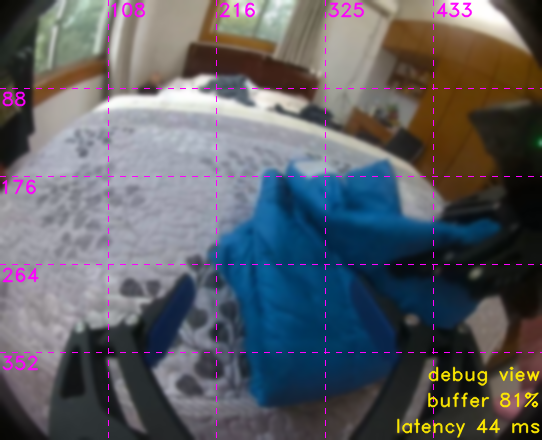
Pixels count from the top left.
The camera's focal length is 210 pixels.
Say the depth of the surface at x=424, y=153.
Measured from the camera, the surface at x=424, y=153 is 1538 mm away.
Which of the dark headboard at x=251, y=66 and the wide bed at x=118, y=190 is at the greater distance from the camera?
For the dark headboard at x=251, y=66 versus the wide bed at x=118, y=190, the deeper object is the dark headboard.
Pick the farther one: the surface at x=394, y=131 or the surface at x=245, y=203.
Of the surface at x=394, y=131 and the surface at x=245, y=203, the camera is farther from the surface at x=394, y=131.
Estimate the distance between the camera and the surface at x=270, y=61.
From the viewpoint of this photo, the surface at x=270, y=61 is 2028 mm away.
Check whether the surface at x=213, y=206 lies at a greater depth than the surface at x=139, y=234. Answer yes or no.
Yes.
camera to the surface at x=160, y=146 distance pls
In this image, the depth of the surface at x=160, y=146 is roughly 332 mm.
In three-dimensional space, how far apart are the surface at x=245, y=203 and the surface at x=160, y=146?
Between the surface at x=245, y=203 and the surface at x=160, y=146, the distance is 214 mm.
